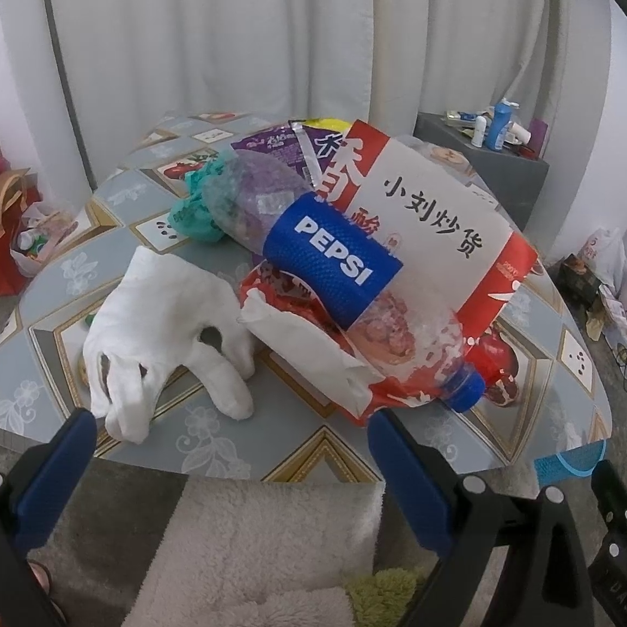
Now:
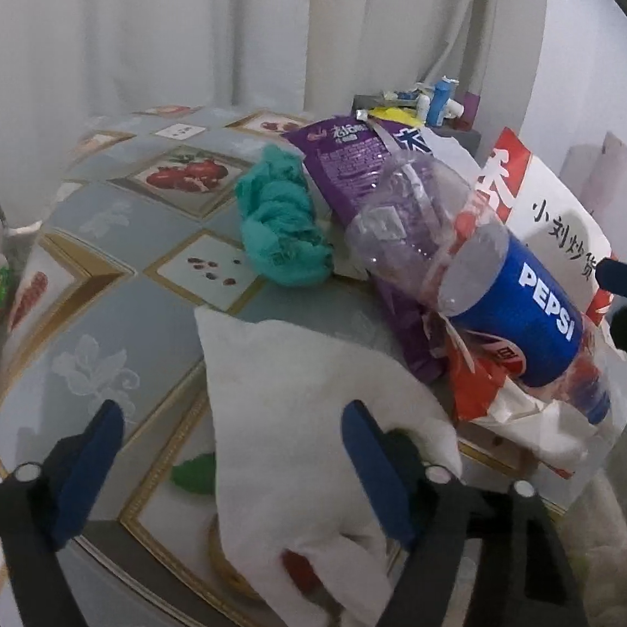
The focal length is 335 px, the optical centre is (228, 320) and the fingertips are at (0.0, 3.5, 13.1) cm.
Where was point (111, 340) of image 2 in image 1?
[93, 256]
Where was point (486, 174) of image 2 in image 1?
[337, 160]
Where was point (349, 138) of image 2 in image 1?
[278, 144]
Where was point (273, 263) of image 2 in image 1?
[174, 220]
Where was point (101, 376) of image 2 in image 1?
[80, 271]
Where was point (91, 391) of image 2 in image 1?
[72, 277]
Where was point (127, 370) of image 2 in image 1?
[93, 270]
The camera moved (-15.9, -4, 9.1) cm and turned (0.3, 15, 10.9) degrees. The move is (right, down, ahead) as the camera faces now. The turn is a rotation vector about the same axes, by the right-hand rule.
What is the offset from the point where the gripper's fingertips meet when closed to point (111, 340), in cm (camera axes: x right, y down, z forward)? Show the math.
Same point in image 1: (93, 256)
Lens distortion: too large to triangulate
Estimated depth ≈ 18.1 cm
Right of the camera ≈ -6.6 cm
Down from the camera ≈ 1.1 cm
Offset = (right, down, depth) - fingertips = (-6.6, 1.1, 18.1) - (0.0, 3.5, 13.1) = (-6.6, -2.4, 5.0) cm
Between the fingers? no
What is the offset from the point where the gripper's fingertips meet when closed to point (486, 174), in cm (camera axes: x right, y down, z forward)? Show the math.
Same point in image 1: (337, 160)
Lens distortion: too large to triangulate
Estimated depth ≈ 14.4 cm
Right of the camera ≈ 15.7 cm
Down from the camera ≈ -8.9 cm
Offset = (right, down, depth) - fingertips = (15.7, -8.9, 14.4) - (0.0, 3.5, 13.1) = (15.7, -12.4, 1.3) cm
Between the fingers? no
